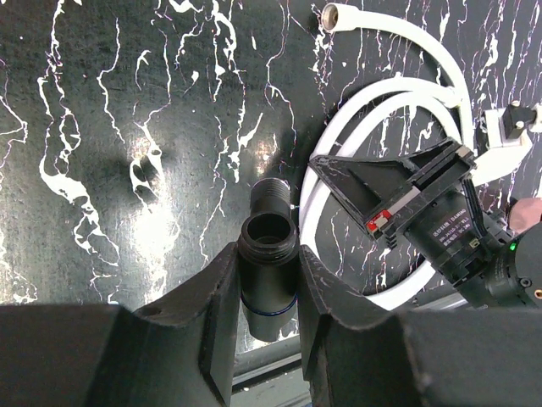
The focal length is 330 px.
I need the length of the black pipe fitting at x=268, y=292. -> Probably 3.0 in.
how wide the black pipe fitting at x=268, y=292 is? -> About 0.9 in, judging by the image.
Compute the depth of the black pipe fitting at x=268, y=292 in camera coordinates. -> 5.1 in.
